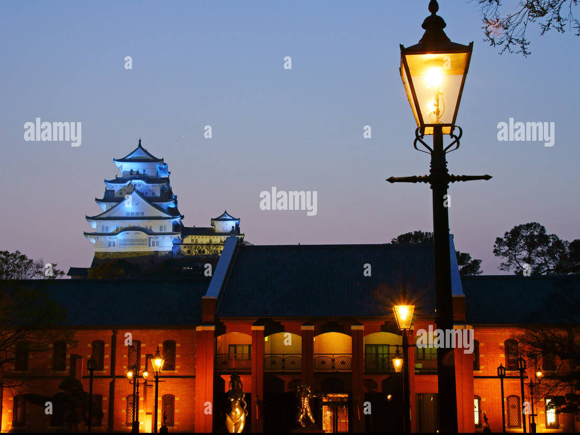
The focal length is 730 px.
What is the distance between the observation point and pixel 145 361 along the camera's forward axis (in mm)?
43660

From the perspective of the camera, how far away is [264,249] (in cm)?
5104

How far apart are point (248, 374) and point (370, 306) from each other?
843 centimetres

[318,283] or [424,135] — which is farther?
[318,283]

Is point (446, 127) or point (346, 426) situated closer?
point (446, 127)

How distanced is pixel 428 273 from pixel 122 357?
794 inches

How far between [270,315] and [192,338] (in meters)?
5.19

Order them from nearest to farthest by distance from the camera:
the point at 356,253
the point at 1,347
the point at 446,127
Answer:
the point at 446,127
the point at 1,347
the point at 356,253

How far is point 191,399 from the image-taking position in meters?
44.3

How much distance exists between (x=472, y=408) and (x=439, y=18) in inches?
1417

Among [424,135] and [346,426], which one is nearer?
[424,135]

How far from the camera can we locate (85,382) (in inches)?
1781

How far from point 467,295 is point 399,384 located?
8.54 metres

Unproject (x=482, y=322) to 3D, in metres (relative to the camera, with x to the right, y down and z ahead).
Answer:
(11.80, 6.46, 44.64)

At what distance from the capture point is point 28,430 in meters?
43.7

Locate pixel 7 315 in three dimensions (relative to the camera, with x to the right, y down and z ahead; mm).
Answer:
(-15815, 5506, 40652)

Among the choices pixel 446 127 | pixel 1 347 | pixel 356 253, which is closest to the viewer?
pixel 446 127

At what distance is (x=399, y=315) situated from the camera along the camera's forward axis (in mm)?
17385

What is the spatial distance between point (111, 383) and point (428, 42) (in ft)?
135

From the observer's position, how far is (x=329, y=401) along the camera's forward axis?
141 feet

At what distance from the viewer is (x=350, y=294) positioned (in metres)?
45.8

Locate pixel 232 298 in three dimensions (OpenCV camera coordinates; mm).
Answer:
(-3644, 5107, 45934)

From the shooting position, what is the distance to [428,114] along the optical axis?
709cm
